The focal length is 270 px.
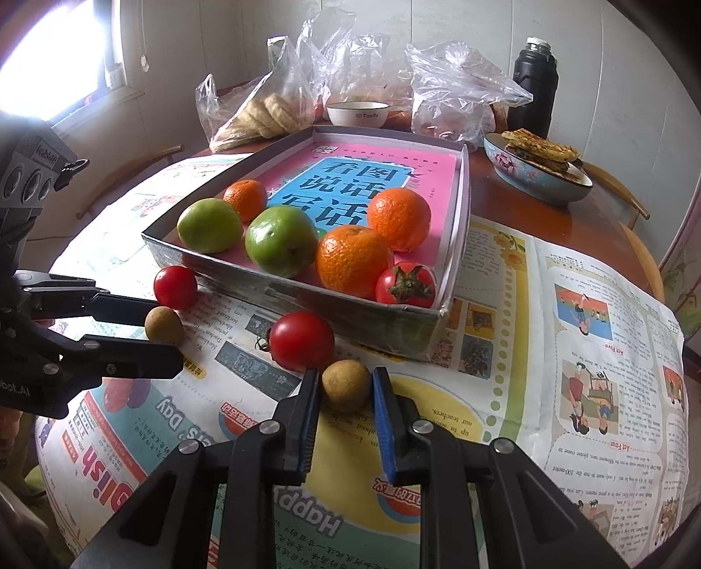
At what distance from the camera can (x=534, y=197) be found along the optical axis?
0.910ft

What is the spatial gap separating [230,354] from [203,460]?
83mm

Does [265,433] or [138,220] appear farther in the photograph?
[138,220]

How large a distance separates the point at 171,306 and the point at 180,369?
0.062 metres

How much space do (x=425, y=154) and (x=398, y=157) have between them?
0.039 metres

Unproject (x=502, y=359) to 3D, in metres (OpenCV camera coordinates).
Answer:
(0.089, 0.031, 0.135)

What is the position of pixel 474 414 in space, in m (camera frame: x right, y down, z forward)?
(0.063, 0.054, 0.115)

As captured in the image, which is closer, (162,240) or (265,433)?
(265,433)

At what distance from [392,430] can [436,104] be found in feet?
1.462

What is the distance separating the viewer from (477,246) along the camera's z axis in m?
0.200

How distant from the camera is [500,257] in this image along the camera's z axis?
7.57 inches

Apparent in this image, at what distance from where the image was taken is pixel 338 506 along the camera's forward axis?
9.0 centimetres

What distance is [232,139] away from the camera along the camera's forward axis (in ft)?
1.364

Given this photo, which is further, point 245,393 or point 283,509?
point 245,393

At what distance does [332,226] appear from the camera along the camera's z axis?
20.3 cm

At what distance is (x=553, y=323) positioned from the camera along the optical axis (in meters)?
0.148

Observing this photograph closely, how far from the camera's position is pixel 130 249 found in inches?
8.71
